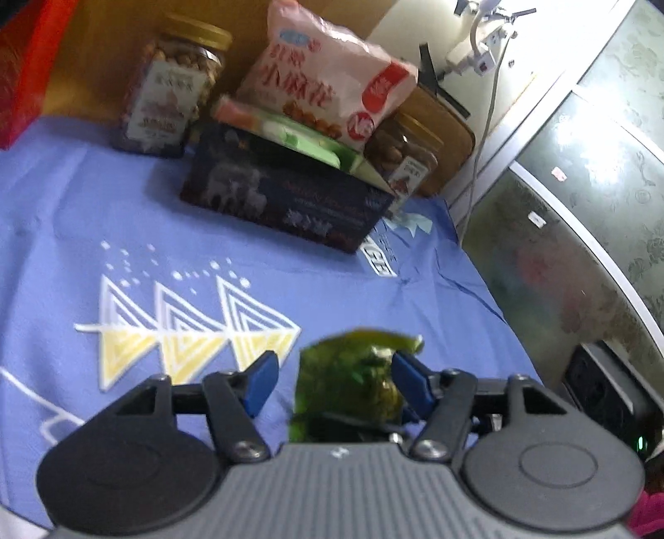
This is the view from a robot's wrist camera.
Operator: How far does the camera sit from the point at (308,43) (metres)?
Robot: Roughly 0.280 metres.
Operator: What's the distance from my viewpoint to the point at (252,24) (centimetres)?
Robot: The depth is 27.0 centimetres.
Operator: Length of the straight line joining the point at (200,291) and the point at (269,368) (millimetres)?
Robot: Looks like 98 millimetres.
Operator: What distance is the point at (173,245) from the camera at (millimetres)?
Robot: 198 millimetres or so.
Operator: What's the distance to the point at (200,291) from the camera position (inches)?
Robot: 7.4 inches, roughly.
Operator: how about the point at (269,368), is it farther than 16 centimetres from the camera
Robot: No
